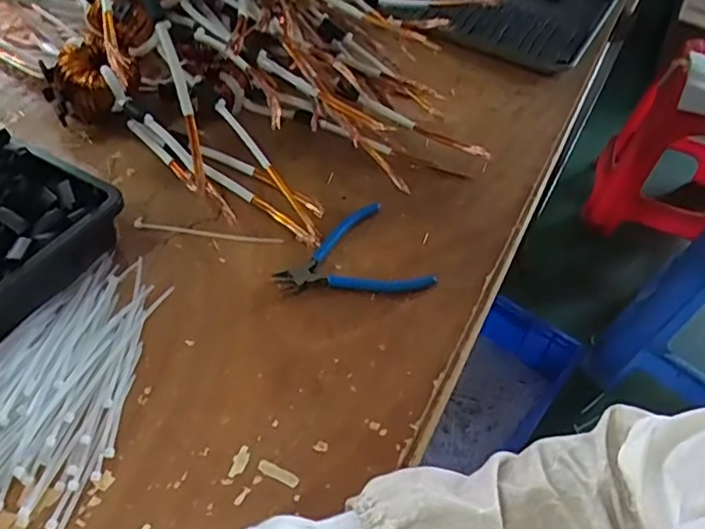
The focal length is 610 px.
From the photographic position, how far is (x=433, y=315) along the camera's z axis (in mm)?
566

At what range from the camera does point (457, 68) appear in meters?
0.82

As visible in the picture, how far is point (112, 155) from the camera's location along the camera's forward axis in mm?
666

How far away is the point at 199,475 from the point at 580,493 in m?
0.27

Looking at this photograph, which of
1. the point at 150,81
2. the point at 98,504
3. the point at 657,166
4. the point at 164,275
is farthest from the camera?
the point at 657,166

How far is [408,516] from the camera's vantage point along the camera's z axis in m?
0.34

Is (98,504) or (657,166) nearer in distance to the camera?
(98,504)

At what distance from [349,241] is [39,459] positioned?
335 millimetres

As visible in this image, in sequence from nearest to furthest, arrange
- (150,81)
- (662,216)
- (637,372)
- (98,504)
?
(98,504)
(150,81)
(637,372)
(662,216)

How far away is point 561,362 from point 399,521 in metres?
1.10

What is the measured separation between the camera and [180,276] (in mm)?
570

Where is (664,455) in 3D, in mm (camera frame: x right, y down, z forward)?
(191, 117, 375)

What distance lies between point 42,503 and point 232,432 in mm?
138

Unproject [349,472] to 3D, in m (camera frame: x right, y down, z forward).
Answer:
(-0.002, 0.158, 0.467)

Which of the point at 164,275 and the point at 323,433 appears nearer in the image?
the point at 323,433

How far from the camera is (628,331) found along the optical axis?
1349 millimetres

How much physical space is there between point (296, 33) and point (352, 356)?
0.36 meters

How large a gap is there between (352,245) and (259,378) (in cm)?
17.9

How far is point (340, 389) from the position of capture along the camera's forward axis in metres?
0.51

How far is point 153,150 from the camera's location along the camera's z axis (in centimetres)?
65.3

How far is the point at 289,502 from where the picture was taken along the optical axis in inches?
17.76

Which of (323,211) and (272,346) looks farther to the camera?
(323,211)

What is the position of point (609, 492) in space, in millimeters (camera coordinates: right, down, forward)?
(157, 139, 375)
